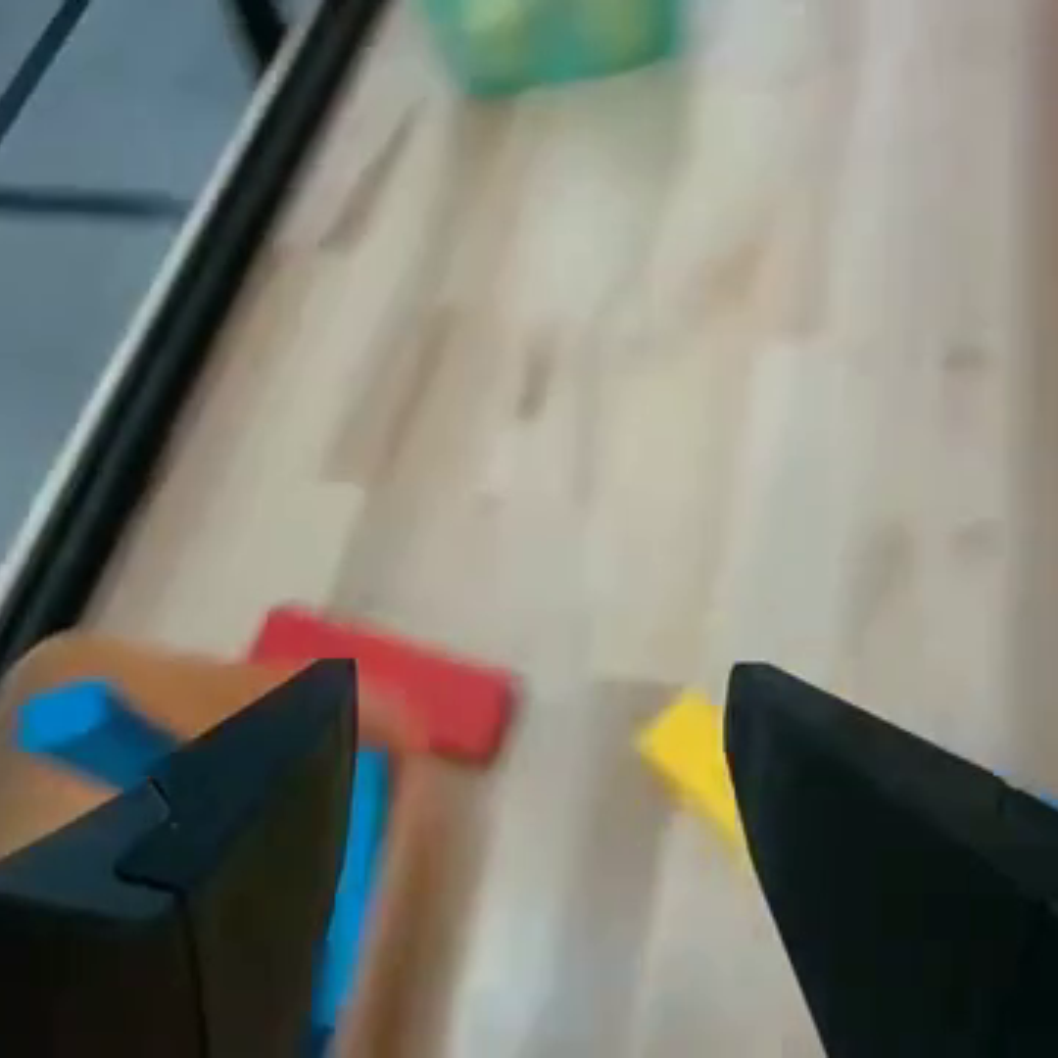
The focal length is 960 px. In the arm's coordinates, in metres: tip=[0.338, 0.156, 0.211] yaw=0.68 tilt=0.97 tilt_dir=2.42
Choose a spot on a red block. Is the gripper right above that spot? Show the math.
Red block: at (456, 692)
Where the gripper would land: (668, 989)
Gap right in the image ~ -0.055 m
Gap up in the image ~ 0.086 m
Image right, in the arm's axes = (cos(yaw), sin(yaw)) = (cos(0.68), sin(0.68)) = (0.778, 0.629)
Image up, in the arm's axes = (-sin(yaw), cos(yaw)) = (-0.629, 0.778)
Move = gap right * image right + gap up * image up = -0.055 * (0.778, 0.629) + 0.086 * (-0.629, 0.778) = (-0.097, 0.032) m
New position = tip + move = (0.338, 0.156) + (-0.097, 0.032) = (0.241, 0.188) m
Length of the move = sqrt((-0.097)**2 + 0.032**2) = 0.102 m
Lined up (within 0.02 m)? 0.102 >= 0.02, so no
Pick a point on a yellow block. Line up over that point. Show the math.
Yellow block: at (677, 745)
Where the gripper would land: (668, 989)
Gap right in the image ~ 0.012 m
Gap up in the image ~ 0.064 m
Image right, in the arm's axes = (cos(yaw), sin(yaw)) = (cos(0.68), sin(0.68)) = (0.778, 0.629)
Image up, in the arm's axes = (-sin(yaw), cos(yaw)) = (-0.629, 0.778)
Move = gap right * image right + gap up * image up = 0.012 * (0.778, 0.629) + 0.064 * (-0.629, 0.778) = (-0.031, 0.057) m
New position = tip + move = (0.338, 0.156) + (-0.031, 0.057) = (0.307, 0.213) m
Length of the move = sqrt((-0.031)**2 + 0.057**2) = 0.065 m
Lined up already (within 0.02 m)? 0.065 >= 0.02, so no
